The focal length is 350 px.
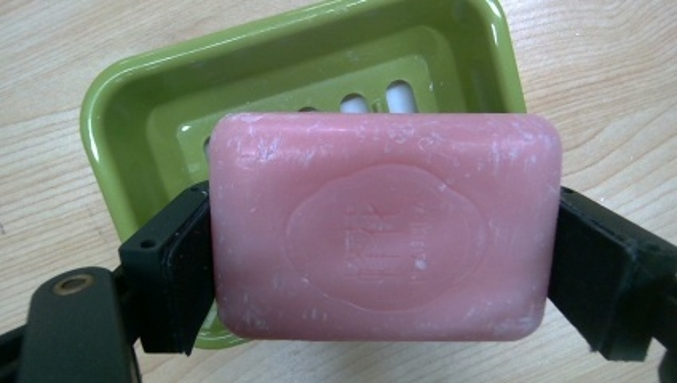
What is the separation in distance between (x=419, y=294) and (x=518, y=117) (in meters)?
0.04

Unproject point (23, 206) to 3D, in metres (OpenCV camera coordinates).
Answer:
(-0.125, 0.006, 0.136)

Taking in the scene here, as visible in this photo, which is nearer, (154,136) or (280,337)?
(280,337)

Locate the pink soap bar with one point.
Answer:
(384, 235)

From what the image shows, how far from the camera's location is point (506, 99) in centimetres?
10.2

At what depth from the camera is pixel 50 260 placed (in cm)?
13.9

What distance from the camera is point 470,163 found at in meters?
0.07

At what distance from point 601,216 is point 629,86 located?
0.11m

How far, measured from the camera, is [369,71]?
125mm

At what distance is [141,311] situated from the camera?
0.06 meters

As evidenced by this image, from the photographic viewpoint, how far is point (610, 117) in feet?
0.47

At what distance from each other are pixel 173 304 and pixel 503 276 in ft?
0.21

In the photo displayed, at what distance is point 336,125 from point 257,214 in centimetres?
2.3

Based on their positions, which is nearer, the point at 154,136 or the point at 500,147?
the point at 500,147

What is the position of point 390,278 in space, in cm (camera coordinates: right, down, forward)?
(1.0, 1.7, 7.0)

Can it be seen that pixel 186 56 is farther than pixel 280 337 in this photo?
Yes

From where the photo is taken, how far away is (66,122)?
0.438 ft

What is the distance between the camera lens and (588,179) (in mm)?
145
